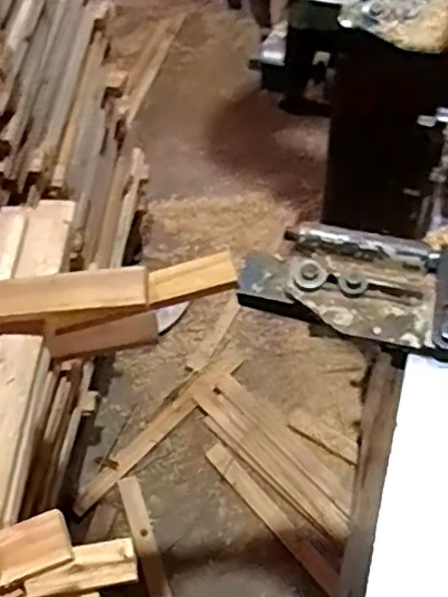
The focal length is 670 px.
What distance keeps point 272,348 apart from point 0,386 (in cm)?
95.3

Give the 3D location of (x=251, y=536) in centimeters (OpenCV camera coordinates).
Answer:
(5.6, 48.4, 131.5)

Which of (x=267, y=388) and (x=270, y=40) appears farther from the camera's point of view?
(x=267, y=388)

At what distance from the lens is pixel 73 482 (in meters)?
1.38

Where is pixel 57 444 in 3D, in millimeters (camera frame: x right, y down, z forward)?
(-308, 271, 1228)

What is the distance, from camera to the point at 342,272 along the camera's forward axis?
2.193 ft

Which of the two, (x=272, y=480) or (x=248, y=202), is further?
(x=248, y=202)

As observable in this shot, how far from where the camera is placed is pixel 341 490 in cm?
133.1

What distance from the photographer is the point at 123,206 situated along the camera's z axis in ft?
4.86

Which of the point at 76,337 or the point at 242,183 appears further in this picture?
the point at 242,183

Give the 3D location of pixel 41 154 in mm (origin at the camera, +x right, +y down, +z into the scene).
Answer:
(-261, -203, 1012)

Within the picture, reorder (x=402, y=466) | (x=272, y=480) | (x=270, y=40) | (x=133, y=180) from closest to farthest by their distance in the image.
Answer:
(x=402, y=466)
(x=270, y=40)
(x=272, y=480)
(x=133, y=180)

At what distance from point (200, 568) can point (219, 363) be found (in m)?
0.46

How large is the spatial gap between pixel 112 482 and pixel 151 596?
249mm

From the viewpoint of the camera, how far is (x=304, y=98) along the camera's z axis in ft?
3.45

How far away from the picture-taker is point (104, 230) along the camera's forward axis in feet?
4.60

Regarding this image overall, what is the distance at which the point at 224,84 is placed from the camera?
1869 millimetres

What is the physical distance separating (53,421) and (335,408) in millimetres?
606

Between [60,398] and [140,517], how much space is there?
324 millimetres

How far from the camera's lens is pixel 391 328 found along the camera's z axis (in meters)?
0.64

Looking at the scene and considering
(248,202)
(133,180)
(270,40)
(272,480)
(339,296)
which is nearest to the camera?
(339,296)

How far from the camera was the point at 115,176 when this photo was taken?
56.66 inches

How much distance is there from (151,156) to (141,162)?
0.38 meters
